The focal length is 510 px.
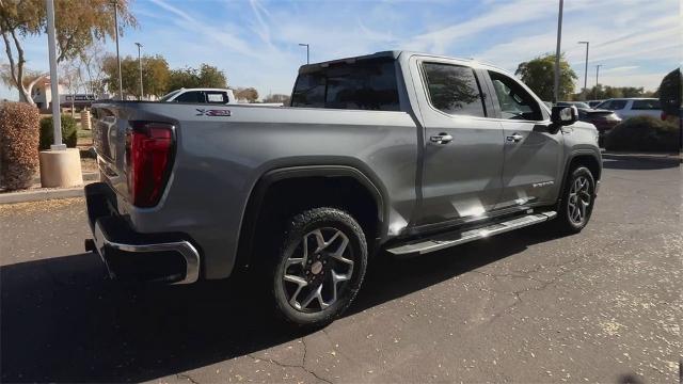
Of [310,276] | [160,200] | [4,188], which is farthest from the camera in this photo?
[4,188]

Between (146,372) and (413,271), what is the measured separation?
250 cm

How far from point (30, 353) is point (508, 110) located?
4272mm

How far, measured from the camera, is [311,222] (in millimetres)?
3180

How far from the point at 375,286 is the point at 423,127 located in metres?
1.38

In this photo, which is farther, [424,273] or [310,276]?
[424,273]

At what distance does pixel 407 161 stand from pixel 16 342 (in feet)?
9.25

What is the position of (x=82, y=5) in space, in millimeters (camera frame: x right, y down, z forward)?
(-10003, -7198, 19547)

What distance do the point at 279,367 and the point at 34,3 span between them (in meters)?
19.2

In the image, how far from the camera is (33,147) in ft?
25.4

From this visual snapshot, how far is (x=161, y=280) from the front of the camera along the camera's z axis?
273 cm

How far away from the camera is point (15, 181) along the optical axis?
7652 mm

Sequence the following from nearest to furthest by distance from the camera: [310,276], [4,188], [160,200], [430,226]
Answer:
[160,200] < [310,276] < [430,226] < [4,188]

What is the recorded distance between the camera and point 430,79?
4.09 meters

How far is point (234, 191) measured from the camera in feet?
9.43

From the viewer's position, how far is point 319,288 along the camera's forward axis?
11.0ft

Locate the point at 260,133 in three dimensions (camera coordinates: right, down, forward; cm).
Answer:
(-47, -34, 294)

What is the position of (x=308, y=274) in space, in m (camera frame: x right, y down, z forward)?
(-0.21, 0.54, 3.33)

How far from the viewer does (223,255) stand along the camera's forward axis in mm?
2928

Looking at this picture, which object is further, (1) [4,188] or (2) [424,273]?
(1) [4,188]

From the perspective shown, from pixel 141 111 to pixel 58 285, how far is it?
2.19 m

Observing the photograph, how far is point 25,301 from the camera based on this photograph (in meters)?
3.81

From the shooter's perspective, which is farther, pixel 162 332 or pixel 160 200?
pixel 162 332
